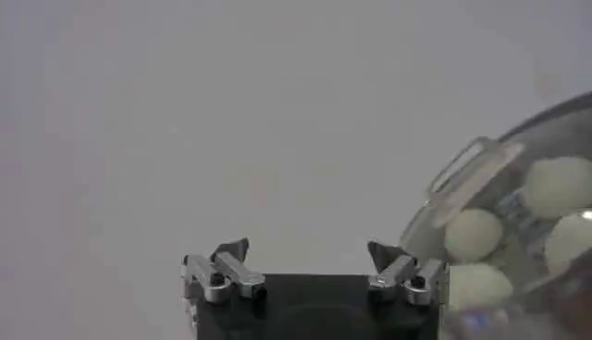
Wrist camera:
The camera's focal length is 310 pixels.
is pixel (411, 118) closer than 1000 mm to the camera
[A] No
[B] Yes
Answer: [B]
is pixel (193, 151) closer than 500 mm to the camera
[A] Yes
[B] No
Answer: [B]
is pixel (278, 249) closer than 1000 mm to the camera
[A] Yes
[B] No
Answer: [A]
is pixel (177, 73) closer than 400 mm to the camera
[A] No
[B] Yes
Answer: [A]
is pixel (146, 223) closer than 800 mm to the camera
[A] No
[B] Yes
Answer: [B]
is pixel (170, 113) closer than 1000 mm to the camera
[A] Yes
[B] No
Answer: [A]
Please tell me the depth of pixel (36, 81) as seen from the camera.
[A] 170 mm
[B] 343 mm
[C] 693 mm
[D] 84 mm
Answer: [C]
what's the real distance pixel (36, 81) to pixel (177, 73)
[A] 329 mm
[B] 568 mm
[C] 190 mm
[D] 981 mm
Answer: [A]
